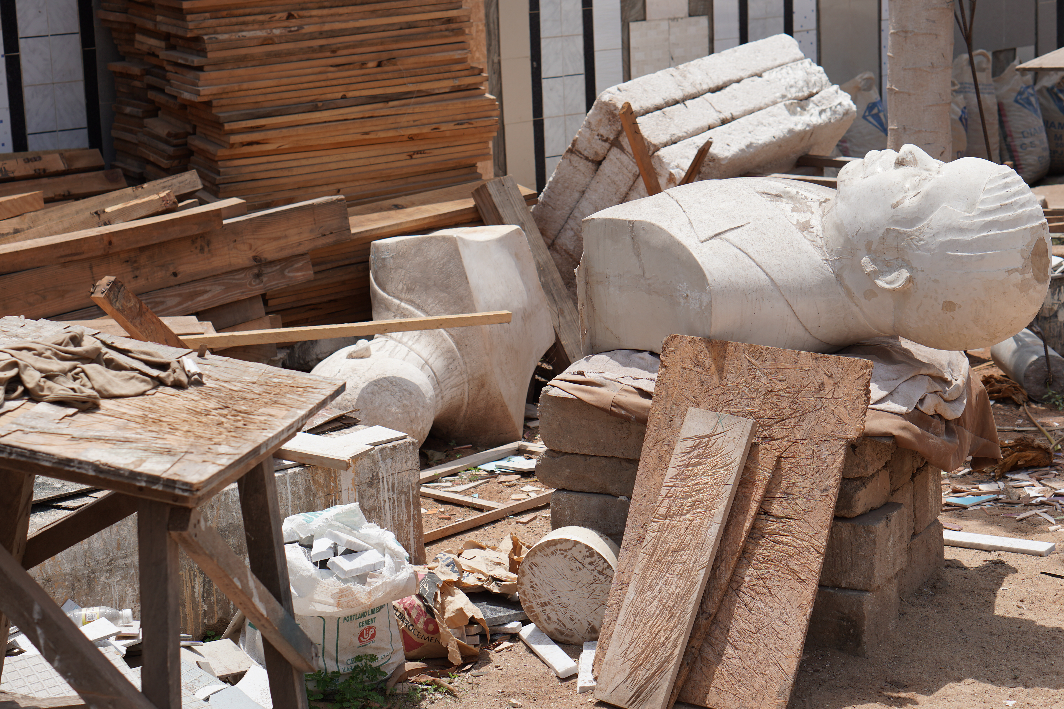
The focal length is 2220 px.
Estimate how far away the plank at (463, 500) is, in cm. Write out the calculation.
Endpoints: (420, 489), (501, 507)
True size: about 25.2 cm
Size in the image = sqrt((501 - 420)^2 + (507 - 489)^2) = 83 px
Depth = focal length * true size / size in the image = 2220 * 25.2 / 83 = 674.0 cm
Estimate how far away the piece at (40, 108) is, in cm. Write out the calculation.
Endpoints: (39, 84), (43, 132)
True size: about 20.9 cm
Size in the image = sqrt((43 - 39)^2 + (132 - 84)^2) = 48 px
Depth = focal length * true size / size in the image = 2220 * 20.9 / 48 = 966.6 cm
